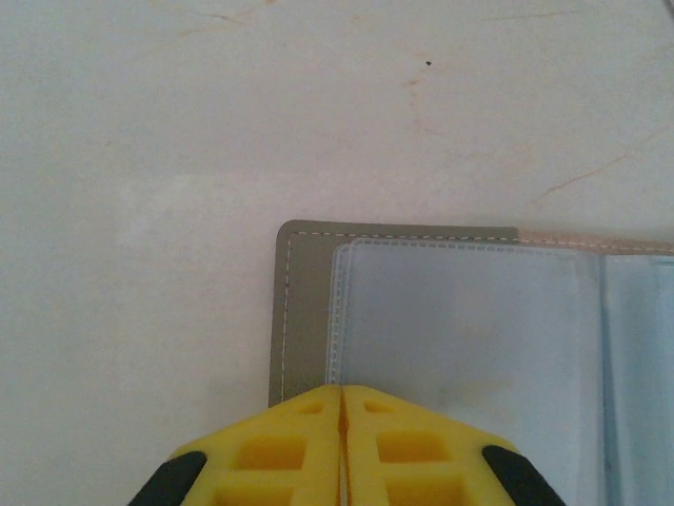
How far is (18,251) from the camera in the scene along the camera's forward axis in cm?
9.8

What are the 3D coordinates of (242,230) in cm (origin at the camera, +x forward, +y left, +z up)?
(10.2, 2.3, 0.5)

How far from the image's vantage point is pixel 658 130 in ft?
0.359

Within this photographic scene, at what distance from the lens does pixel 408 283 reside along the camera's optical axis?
97 millimetres

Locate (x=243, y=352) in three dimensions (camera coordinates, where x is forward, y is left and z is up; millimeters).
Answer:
(100, 23, -24)

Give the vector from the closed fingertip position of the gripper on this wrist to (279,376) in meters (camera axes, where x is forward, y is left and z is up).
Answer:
(0.005, 0.015, 0.005)

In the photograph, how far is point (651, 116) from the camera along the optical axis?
0.360 feet

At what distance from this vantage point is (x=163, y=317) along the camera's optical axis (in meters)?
0.099

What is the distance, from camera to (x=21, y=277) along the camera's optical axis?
0.098 m

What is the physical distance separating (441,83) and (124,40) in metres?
0.082

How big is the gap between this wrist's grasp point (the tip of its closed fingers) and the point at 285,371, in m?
0.016

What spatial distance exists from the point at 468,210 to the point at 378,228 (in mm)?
24

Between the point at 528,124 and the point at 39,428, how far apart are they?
0.142 metres

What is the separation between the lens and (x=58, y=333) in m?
0.098

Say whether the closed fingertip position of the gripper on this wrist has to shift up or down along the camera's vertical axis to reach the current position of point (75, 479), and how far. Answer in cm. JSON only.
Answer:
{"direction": "down", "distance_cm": 1.8}

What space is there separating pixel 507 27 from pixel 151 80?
0.094 m

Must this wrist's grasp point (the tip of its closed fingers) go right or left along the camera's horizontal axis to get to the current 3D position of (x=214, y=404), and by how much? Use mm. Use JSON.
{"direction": "left", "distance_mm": 31}

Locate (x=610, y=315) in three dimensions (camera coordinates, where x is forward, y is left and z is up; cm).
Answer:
(9.7, -6.4, -1.5)

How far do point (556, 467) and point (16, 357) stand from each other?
12.9 centimetres

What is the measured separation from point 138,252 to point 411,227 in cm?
6.7

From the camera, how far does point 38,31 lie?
0.336 ft

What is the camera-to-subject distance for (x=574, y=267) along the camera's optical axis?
0.097 metres
